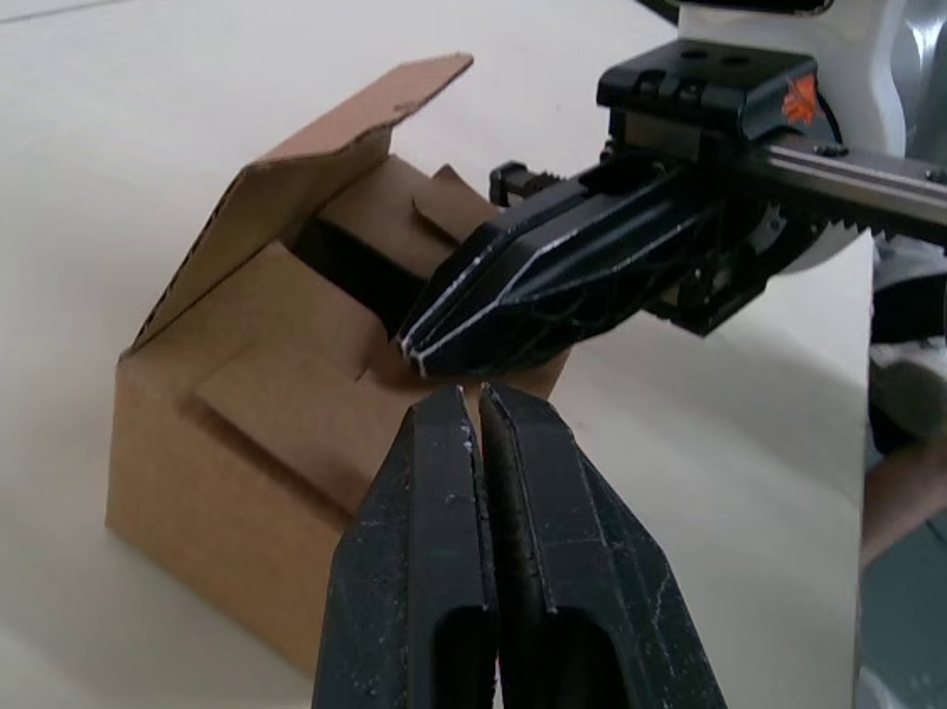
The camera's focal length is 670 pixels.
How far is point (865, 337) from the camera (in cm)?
45.8
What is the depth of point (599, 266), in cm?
12.5
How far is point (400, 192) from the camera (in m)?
0.168
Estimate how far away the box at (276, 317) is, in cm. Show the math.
True size ≈ 4.7 cm
Edges: (174, 274), (417, 378)
Size in the image = √((417 − 174)² + (378 − 274)²) = 264 px
Depth = focal length × true size ÷ size in the image = 670 × 4.7 ÷ 264 = 11.9 cm
